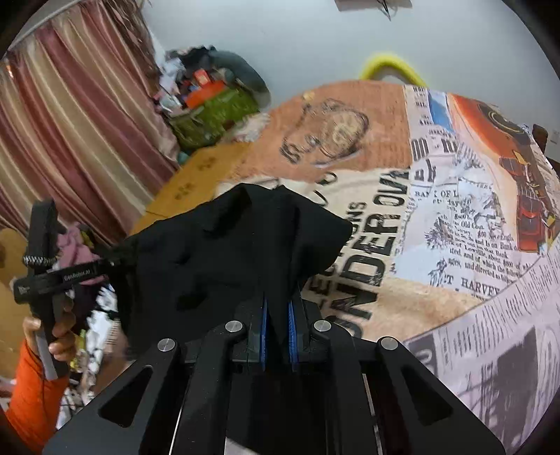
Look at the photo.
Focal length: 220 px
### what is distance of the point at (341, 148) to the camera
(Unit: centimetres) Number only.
41.0

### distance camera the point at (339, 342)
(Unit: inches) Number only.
2.6

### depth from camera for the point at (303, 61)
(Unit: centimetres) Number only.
102.7

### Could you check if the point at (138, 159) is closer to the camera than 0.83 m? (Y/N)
N.

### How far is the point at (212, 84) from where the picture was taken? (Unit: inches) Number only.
45.0

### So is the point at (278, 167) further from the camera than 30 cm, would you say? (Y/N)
Y.

